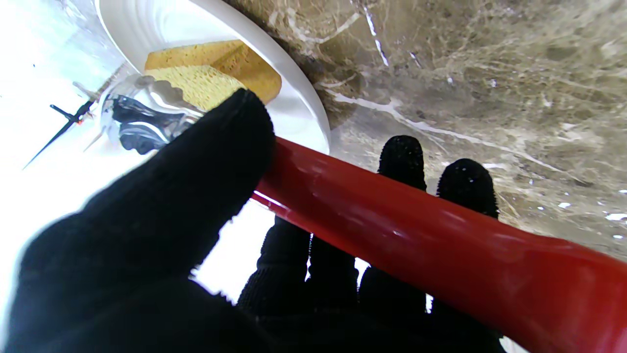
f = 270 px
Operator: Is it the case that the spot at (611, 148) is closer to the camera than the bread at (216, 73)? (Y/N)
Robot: Y
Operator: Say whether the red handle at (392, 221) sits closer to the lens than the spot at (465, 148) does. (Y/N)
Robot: Y
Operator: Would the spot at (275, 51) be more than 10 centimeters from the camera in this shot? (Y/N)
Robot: Y
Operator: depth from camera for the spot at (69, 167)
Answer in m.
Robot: 0.841 meters
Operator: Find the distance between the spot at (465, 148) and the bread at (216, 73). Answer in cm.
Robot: 23.2 centimeters
